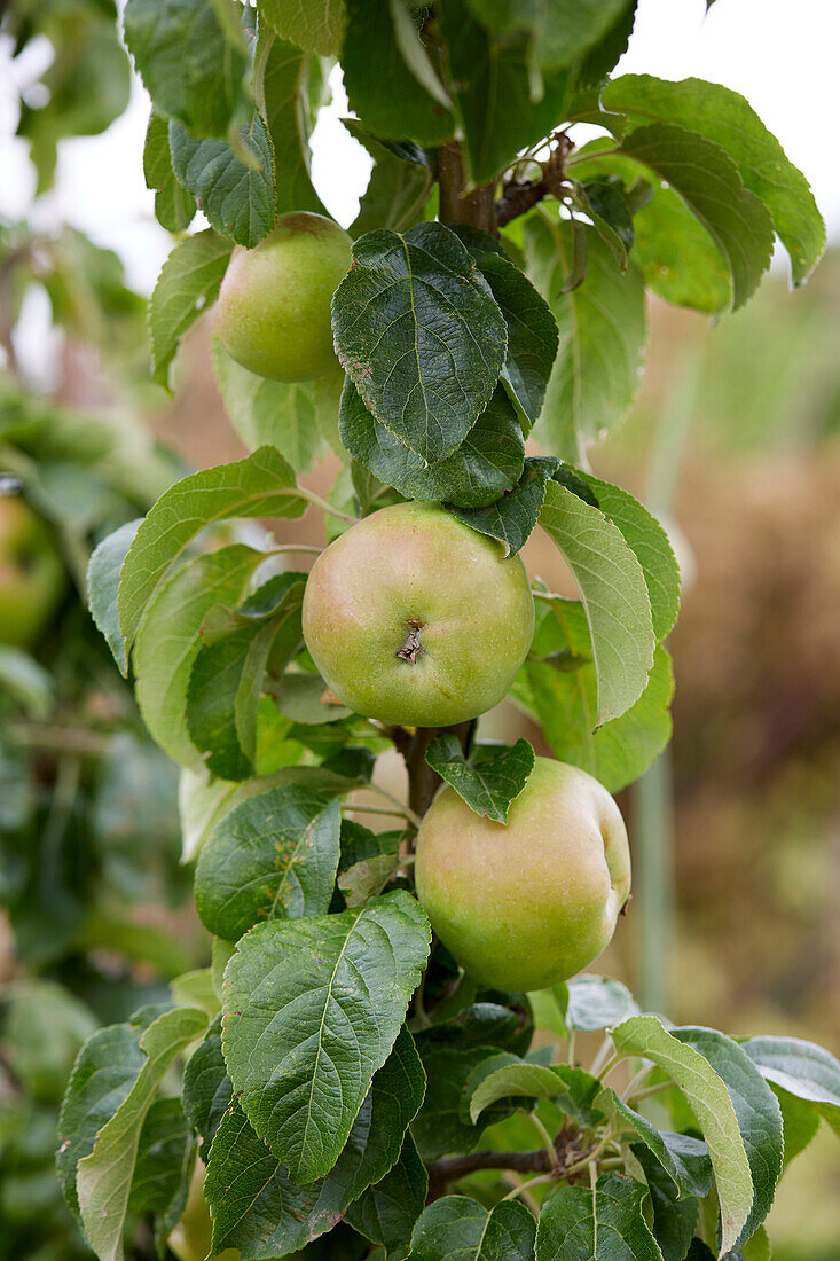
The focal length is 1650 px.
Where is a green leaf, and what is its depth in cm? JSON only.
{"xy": [326, 1024], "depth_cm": 50.1}
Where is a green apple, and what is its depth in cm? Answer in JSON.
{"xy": [526, 879], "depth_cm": 51.9}
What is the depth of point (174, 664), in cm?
62.6
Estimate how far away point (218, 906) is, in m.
0.551
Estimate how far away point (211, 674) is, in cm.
59.9
